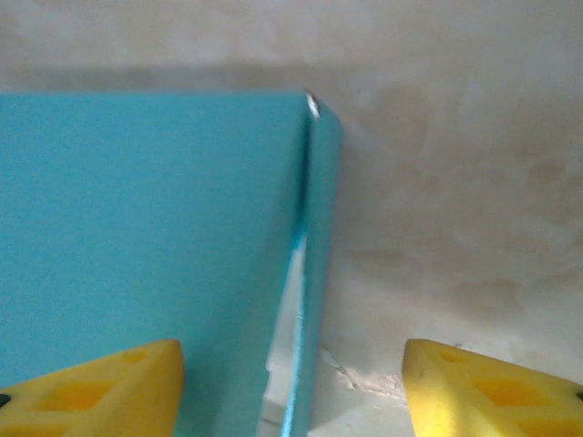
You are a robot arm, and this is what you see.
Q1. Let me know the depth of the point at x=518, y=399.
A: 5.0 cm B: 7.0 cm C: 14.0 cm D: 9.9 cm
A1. B

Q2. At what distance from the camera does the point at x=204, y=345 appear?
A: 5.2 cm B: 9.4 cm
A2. B

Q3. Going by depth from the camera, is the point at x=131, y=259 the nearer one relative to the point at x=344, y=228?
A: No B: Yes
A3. B

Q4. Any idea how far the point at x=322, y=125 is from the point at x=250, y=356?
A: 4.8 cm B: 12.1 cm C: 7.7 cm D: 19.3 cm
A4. C

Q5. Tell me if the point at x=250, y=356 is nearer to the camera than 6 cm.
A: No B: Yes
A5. A

